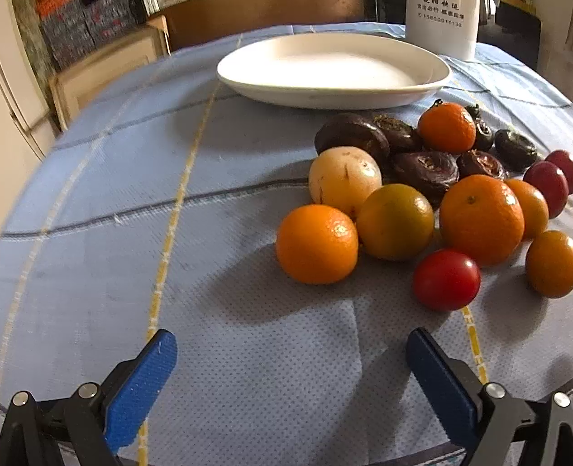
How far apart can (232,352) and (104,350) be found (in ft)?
0.240

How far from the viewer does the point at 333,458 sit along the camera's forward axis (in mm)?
76

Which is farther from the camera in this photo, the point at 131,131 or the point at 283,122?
the point at 131,131

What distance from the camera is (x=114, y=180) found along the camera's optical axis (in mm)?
206

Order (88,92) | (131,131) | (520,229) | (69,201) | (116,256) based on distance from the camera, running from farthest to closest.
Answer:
(88,92) > (131,131) > (69,201) > (116,256) > (520,229)

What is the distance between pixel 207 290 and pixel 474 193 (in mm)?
134

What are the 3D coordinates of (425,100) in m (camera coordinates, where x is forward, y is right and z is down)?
(0.229, 0.136, -0.134)

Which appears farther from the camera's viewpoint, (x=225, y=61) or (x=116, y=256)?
(x=225, y=61)

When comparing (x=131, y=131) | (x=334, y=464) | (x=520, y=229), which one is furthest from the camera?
(x=131, y=131)

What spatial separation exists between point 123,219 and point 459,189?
204mm

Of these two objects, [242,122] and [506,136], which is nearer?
[506,136]

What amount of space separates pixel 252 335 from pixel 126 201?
147 millimetres

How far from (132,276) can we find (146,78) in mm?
442

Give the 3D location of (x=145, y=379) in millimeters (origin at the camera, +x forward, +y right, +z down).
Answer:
(76, -48, 48)

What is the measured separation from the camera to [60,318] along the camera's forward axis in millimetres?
127

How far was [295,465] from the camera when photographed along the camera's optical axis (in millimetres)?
75

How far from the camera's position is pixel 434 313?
0.106 m

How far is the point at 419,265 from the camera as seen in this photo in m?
0.108

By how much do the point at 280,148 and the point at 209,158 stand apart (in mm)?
54

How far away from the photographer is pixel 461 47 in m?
0.334

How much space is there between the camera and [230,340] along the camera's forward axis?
0.368 feet

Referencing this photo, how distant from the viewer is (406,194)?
0.376ft

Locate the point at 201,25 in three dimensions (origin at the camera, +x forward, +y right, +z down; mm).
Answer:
(880, -350, -869)
